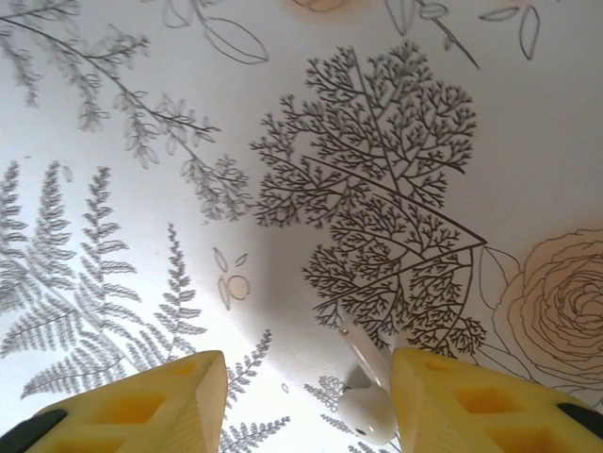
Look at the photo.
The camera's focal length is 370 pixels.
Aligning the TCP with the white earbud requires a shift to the right.
